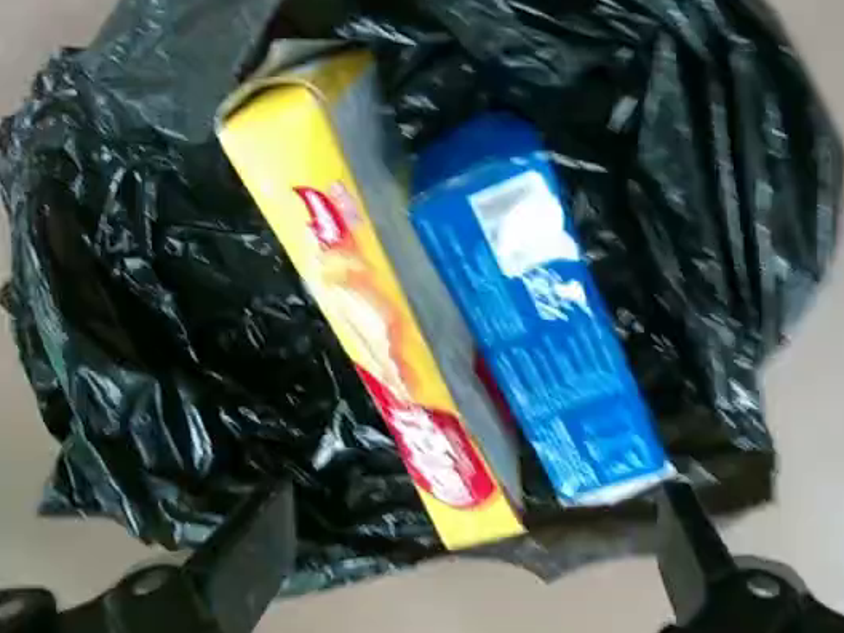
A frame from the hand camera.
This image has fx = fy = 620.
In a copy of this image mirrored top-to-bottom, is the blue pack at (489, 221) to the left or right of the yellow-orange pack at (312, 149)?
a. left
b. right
b
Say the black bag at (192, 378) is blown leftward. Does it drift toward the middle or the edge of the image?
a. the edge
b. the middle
a
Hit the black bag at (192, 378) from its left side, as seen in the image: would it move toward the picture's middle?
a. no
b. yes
b
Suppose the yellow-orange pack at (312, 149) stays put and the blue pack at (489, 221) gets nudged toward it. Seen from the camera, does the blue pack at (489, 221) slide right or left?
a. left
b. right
a
